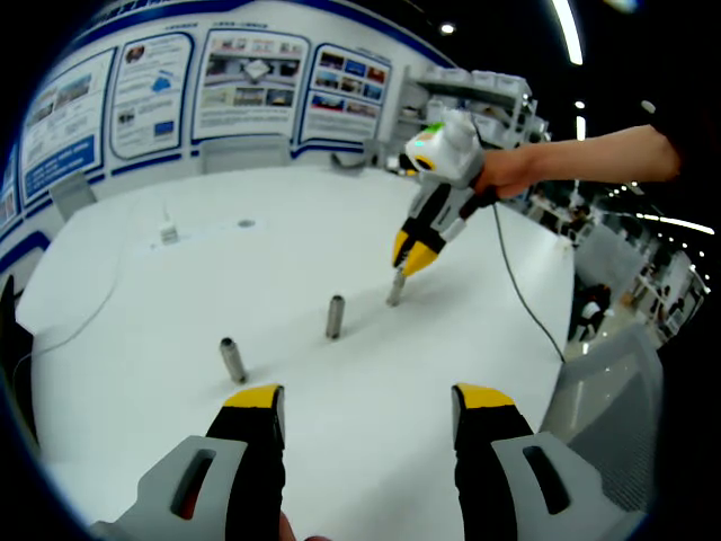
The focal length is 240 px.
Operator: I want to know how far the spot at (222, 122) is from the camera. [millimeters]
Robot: 1406 mm
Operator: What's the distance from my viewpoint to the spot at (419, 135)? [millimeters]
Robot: 229 mm
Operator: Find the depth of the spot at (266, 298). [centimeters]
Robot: 29.4 cm
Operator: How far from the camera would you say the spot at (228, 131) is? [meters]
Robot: 1.491 m
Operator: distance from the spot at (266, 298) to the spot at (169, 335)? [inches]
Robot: 5.5 in
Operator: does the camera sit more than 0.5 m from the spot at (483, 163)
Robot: no
